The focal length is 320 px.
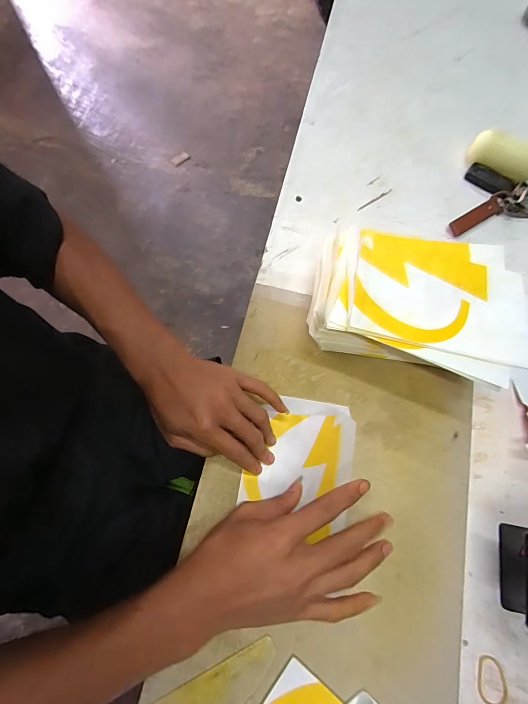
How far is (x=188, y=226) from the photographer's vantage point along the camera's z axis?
131.9cm

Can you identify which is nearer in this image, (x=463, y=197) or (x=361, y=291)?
(x=361, y=291)

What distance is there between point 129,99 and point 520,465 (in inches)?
81.95

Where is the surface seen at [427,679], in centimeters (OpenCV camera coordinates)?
(15.0, 30.1, 28.1)

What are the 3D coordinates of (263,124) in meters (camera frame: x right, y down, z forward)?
(0.000, -0.978, 1.459)

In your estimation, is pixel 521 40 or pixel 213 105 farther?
pixel 213 105

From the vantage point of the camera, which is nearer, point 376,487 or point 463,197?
point 376,487

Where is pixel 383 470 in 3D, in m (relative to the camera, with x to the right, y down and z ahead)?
(0.129, 0.129, 0.343)

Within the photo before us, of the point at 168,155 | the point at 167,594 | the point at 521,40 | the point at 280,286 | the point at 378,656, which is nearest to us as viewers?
the point at 167,594

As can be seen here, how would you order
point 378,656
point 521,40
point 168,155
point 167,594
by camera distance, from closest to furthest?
point 167,594
point 378,656
point 521,40
point 168,155

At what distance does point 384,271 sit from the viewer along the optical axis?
33.7cm

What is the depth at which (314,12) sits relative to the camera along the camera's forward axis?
168.4 centimetres

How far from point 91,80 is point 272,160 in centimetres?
114.7

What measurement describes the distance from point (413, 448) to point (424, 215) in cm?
32.0

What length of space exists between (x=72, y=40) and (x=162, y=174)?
4.252ft

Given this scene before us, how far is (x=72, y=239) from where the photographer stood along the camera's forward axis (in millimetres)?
367

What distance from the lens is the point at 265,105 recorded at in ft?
5.078

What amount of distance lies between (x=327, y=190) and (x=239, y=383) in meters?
0.315

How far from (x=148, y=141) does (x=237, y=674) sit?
1.832 meters

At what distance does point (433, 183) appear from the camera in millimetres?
470

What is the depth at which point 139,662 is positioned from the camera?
207 mm

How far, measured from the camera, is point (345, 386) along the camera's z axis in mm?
374

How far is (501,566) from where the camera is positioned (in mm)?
317
